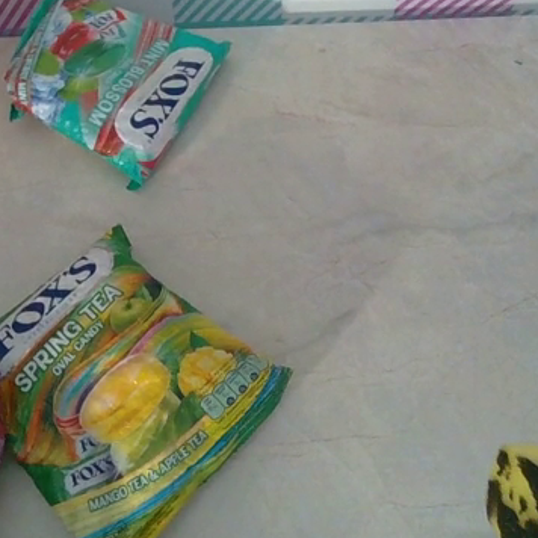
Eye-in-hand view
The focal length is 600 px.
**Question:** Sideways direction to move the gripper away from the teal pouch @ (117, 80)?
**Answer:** Right.

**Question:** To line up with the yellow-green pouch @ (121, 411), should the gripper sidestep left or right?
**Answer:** Left.

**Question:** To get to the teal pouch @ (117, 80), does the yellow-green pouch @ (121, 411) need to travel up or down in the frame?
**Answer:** Up.

